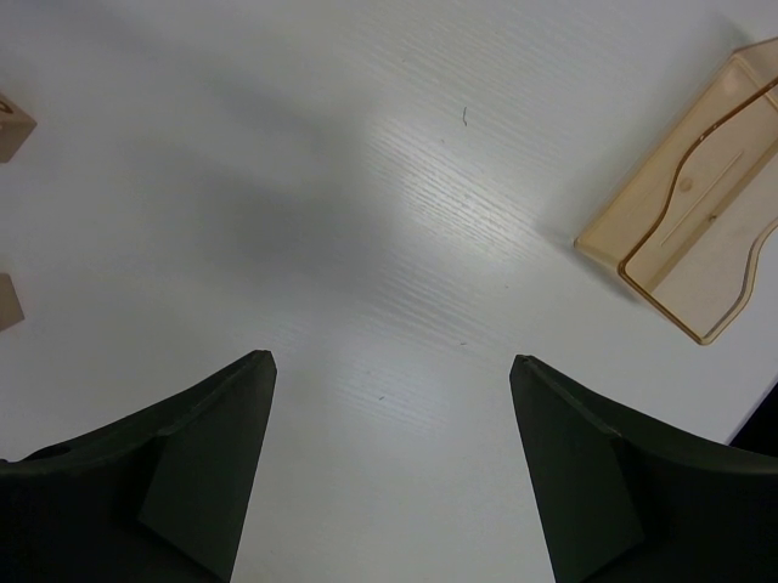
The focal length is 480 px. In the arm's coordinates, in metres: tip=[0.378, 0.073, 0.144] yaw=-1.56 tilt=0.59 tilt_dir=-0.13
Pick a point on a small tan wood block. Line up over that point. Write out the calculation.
Small tan wood block: at (12, 315)
Going straight down, the gripper lands at: (365, 265)
Offset right in the image ~ -0.210 m
Offset up in the image ~ -0.024 m
Image right, in the arm's axes = (cos(yaw), sin(yaw)) = (cos(-1.56), sin(-1.56)) = (0.011, -1.000)
Image up, in the arm's axes = (-sin(yaw), cos(yaw)) = (1.000, 0.011)
Move = offset right * image right + offset up * image up = -0.210 * (0.011, -1.000) + (-0.024) * (1.000, 0.011) = (-0.026, 0.210) m
Target = tip + move = (0.378, 0.073) + (-0.026, 0.210) = (0.352, 0.283) m
Length of the move = sqrt((-0.026)**2 + 0.210**2) = 0.212 m
Lined up before moving (within 0.02 m)? 0.212 >= 0.02, so no
